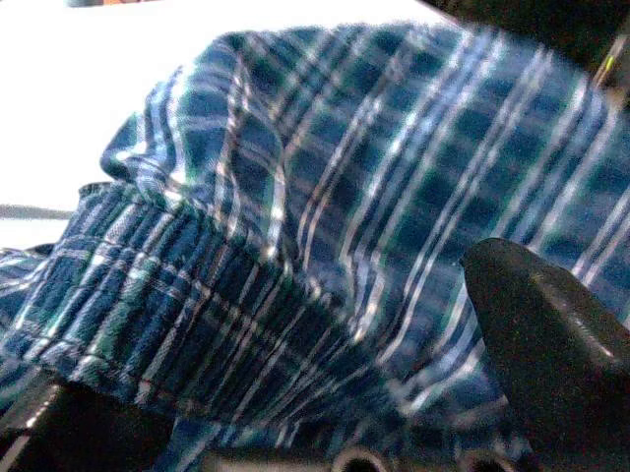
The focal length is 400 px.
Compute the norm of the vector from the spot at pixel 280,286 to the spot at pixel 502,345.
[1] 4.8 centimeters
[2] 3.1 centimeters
1
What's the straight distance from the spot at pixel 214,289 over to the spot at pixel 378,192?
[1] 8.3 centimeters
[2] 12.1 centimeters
1
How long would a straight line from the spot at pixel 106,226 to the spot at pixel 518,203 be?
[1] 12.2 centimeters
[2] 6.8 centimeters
1
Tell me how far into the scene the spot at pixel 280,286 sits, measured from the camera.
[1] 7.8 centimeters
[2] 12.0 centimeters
1
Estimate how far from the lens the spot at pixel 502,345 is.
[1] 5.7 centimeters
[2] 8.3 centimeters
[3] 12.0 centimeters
2
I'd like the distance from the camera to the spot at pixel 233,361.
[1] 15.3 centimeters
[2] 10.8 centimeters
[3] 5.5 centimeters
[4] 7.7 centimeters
4
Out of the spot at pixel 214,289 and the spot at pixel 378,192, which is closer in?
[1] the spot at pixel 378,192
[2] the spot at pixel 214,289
2
